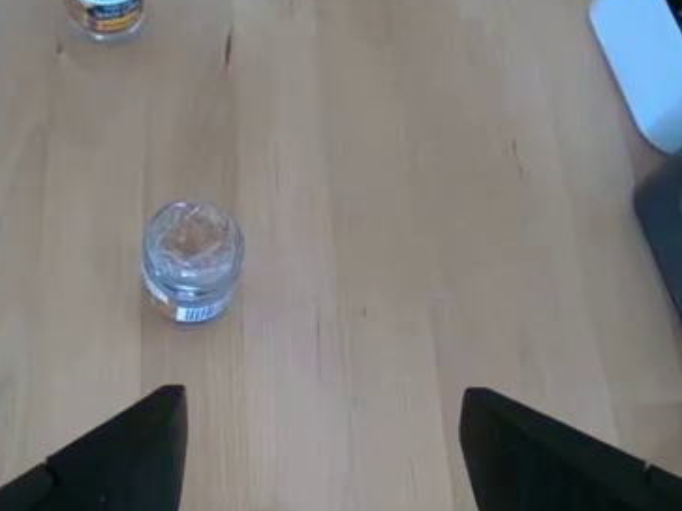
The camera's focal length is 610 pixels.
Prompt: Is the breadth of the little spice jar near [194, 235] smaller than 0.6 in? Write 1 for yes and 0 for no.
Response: 0

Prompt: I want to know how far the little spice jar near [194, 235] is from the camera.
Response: 9.3 in

